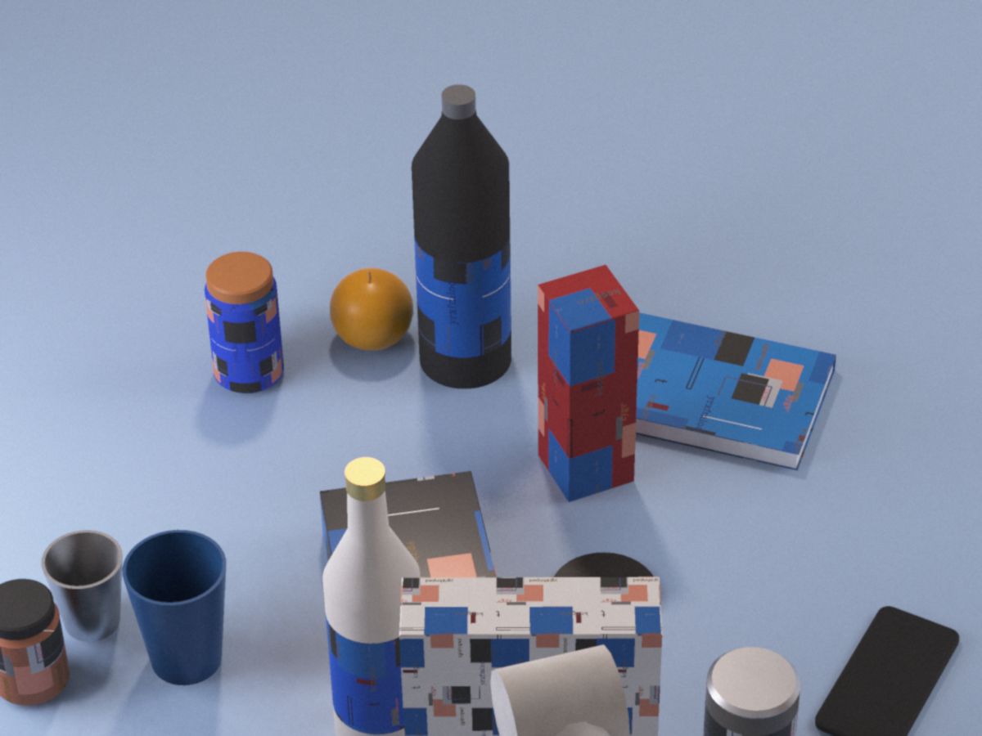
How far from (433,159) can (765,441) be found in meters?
0.398

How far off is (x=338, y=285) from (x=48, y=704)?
520 millimetres

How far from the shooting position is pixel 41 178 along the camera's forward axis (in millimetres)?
2793

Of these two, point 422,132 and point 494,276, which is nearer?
point 494,276

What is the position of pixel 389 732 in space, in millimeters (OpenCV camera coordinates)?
(-82, 294, 2186)

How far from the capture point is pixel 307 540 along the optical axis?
94.67 inches

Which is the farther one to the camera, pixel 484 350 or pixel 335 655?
pixel 484 350

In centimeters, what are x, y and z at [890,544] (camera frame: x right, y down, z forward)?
(35.3, 15.6, 239.1)

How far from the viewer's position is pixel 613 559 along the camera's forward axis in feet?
7.796

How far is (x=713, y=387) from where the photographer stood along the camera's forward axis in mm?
2515

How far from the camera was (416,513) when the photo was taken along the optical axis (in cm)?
235.2

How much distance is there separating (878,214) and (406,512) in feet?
2.169

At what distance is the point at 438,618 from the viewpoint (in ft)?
6.313

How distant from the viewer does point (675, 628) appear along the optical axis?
2.321 meters

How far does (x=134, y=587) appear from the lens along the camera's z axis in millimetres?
2250

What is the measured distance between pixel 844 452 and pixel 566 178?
47.6 cm

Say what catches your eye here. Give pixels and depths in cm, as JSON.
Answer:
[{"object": "box", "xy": [587, 382], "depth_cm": 234.4}, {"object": "bottle", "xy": [367, 610], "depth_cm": 208.8}]

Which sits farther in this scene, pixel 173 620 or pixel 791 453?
pixel 791 453
